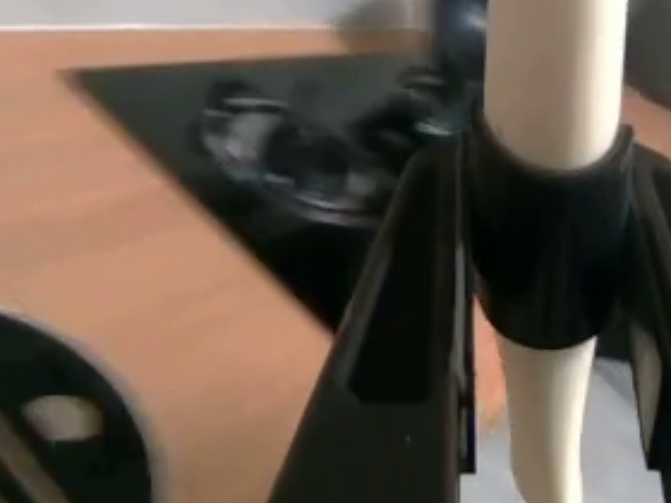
- Need the camera-distance difference: the point at <121, 166> minus the point at <92, 394>. Tell me briefly.
- With the point at <92, 394> set to zero depth, the point at <121, 166> sits at 34.7 centimetres.
- Give the 3D distance separating the point at <63, 389> and the point at <219, 291>. Tell me briefly.
- The point at <63, 389> and the point at <219, 291> are 26.4 centimetres apart.
- What's the spatial distance between the point at <92, 394> and the point at <121, 166>? Tell me briefly.
- Measured in 3D, the distance from the point at <92, 394> to the point at <121, 166> is 37.4 centimetres.
